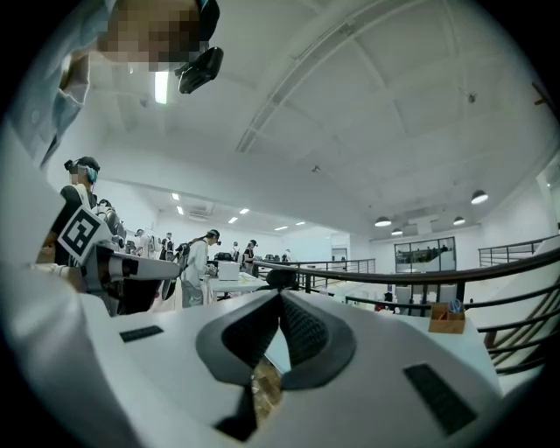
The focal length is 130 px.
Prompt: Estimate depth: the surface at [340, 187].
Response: 4.40 m

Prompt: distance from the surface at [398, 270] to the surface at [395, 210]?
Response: 3.27 m

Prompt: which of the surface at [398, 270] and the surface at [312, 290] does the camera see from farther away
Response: The surface at [398, 270]

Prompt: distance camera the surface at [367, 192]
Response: 4.33 m

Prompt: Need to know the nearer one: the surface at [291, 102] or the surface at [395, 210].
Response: The surface at [291, 102]

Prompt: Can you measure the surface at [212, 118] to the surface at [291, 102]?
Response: 1.53 m

